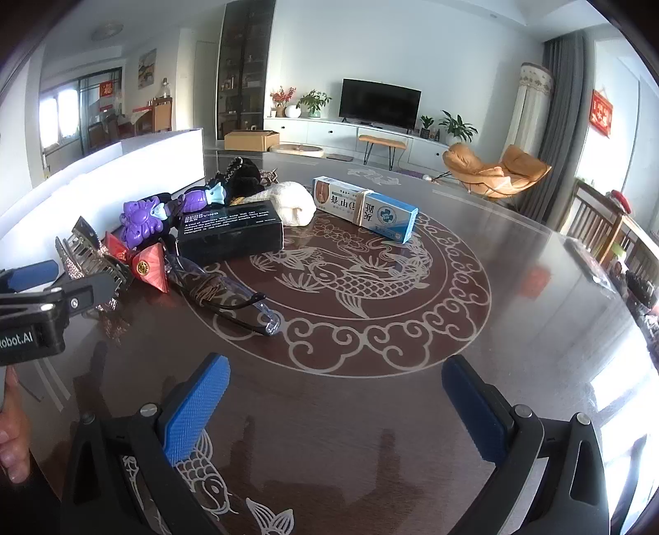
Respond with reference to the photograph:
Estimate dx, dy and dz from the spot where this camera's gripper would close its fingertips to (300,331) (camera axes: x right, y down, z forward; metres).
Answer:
(-0.025, -0.001, 0.052)

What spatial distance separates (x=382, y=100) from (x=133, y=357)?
3.06 meters

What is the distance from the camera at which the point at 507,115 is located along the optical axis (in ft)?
6.15

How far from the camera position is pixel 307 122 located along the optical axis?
8.294 feet

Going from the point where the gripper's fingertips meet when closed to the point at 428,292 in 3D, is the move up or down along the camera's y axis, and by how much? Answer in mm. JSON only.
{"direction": "up", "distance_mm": 27}

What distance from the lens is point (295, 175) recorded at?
0.45 metres

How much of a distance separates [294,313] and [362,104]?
117.93 inches

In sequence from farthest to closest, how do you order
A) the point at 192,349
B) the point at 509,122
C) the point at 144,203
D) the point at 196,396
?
the point at 509,122 > the point at 144,203 > the point at 192,349 > the point at 196,396

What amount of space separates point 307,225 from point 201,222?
12.6cm

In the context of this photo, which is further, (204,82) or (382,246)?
(204,82)

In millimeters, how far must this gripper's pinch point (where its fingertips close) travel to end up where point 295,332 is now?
59

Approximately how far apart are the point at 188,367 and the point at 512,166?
2457 mm

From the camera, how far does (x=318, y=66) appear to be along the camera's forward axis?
2202mm

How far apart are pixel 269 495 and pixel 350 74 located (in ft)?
10.72

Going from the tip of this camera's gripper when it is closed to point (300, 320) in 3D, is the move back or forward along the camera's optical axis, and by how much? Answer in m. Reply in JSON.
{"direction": "forward", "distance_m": 0.060}

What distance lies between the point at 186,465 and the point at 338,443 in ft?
0.29

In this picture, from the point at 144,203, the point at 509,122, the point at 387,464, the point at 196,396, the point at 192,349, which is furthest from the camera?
the point at 509,122

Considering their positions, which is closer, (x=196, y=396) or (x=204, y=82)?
(x=196, y=396)

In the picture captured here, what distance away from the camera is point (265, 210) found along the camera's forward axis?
252 millimetres

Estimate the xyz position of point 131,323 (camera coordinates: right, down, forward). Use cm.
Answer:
(-16.9, 3.4, 16.0)

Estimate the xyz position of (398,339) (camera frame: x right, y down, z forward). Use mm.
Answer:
(48, 43, 185)

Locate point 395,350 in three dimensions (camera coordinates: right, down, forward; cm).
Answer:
(4.5, 4.9, 17.7)

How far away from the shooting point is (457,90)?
1935 mm

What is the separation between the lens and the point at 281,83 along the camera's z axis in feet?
8.00

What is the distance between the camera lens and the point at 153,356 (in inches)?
5.66

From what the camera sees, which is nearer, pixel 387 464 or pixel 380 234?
pixel 387 464

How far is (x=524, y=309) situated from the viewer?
0.23 meters
